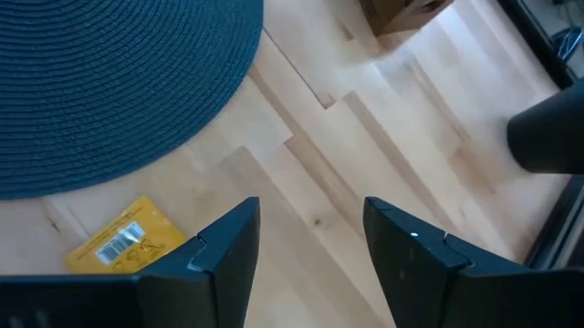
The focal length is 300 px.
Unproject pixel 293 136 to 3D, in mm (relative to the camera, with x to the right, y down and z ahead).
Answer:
(2, -24, 271)

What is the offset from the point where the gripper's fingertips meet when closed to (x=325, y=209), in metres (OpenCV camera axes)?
(0.021, 0.024, 0.158)

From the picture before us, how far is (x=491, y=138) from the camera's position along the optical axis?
367 mm

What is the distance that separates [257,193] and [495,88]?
352 mm

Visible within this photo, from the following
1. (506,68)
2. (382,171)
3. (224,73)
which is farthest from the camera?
(506,68)

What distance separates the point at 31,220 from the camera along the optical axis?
0.192 m

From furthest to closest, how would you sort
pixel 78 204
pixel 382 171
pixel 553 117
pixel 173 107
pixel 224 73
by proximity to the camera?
1. pixel 553 117
2. pixel 382 171
3. pixel 224 73
4. pixel 173 107
5. pixel 78 204

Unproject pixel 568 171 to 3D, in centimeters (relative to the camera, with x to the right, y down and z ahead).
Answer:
(31.8, 1.1, 33.6)

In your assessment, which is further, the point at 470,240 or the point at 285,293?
the point at 470,240

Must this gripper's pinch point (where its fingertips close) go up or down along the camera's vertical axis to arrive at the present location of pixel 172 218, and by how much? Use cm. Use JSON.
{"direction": "down", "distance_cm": 2.4}

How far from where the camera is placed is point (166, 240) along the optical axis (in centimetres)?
21.2

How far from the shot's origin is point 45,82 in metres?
0.210

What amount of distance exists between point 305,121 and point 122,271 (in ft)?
0.615

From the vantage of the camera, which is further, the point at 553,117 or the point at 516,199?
the point at 516,199

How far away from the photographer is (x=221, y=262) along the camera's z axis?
0.061 metres

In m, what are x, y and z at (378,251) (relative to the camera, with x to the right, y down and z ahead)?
(0.028, 0.028, 0.094)

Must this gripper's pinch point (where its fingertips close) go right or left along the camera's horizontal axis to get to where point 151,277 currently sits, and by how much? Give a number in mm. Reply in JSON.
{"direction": "left", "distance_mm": 27}

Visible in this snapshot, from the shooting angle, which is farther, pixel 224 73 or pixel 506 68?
pixel 506 68

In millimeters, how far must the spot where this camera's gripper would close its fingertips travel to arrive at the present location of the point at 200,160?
154

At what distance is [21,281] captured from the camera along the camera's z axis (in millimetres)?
33

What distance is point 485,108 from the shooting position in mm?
374

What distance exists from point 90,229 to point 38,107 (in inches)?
3.65

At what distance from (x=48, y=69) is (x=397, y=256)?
0.260 meters

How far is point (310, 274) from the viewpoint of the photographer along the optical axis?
250 millimetres

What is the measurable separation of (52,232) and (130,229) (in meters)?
0.047

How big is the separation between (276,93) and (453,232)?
0.237 meters

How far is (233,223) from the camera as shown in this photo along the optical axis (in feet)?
0.264
